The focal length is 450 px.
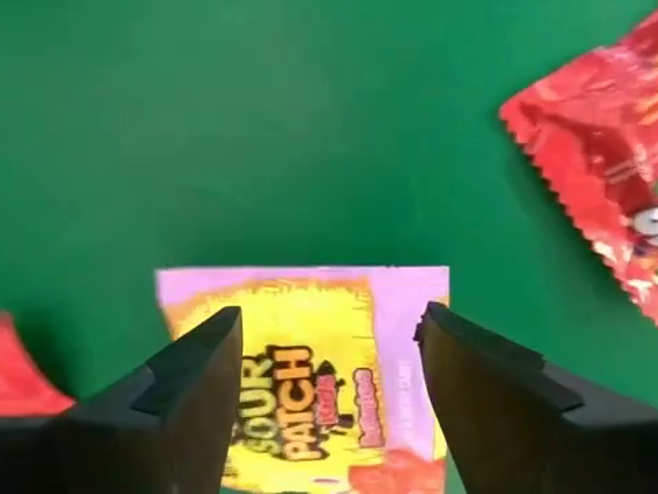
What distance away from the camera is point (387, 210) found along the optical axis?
0.129 metres

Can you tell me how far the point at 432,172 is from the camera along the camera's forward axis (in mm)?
128

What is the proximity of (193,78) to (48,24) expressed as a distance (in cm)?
4.8

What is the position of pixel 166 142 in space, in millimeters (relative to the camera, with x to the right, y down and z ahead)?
(-48, -31, 129)

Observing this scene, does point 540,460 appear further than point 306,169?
No

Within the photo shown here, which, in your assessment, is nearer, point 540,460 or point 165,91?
point 540,460

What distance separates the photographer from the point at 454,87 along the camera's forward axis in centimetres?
12.5

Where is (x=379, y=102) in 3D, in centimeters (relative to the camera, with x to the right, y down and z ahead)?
(1.4, -4.0, 12.6)

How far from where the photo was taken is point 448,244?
130mm

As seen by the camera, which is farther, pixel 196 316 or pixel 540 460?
pixel 196 316

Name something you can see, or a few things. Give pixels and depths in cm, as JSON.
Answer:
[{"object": "yellow Sour Patch packet", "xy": [307, 371], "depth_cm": 12.7}, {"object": "red packet", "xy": [636, 180], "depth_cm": 12.1}]

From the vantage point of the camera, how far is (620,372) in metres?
0.133

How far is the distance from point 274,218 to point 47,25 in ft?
0.294

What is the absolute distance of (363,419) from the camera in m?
0.129

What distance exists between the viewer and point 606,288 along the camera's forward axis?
0.428ft

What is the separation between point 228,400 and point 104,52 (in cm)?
10.7

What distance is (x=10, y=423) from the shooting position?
0.033 m

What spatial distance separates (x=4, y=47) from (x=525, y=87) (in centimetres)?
15.2
